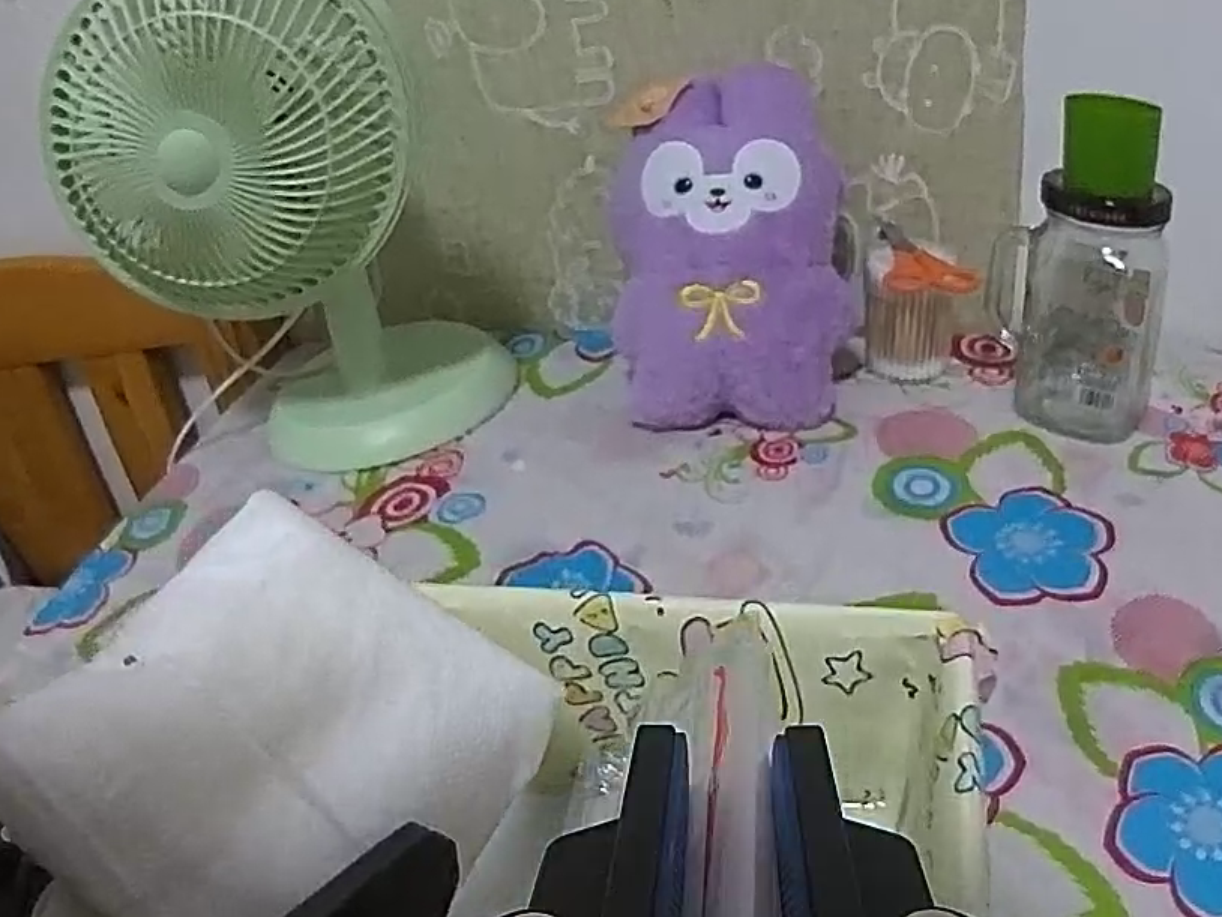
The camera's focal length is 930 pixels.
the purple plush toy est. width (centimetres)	12.3
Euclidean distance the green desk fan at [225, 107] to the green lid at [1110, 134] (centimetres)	43.0
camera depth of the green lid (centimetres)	40.5
